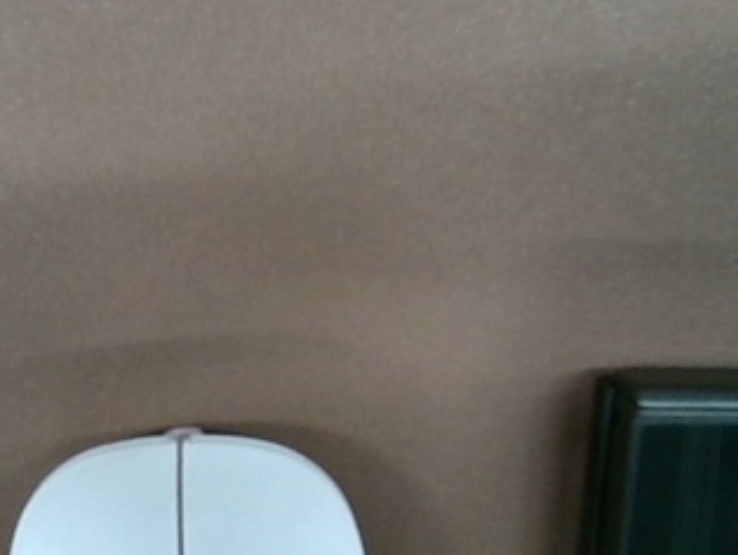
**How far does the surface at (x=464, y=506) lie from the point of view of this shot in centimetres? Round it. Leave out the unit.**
15

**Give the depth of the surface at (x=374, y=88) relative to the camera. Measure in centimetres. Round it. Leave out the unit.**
13

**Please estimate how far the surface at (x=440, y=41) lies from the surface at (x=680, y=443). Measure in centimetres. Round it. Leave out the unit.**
6

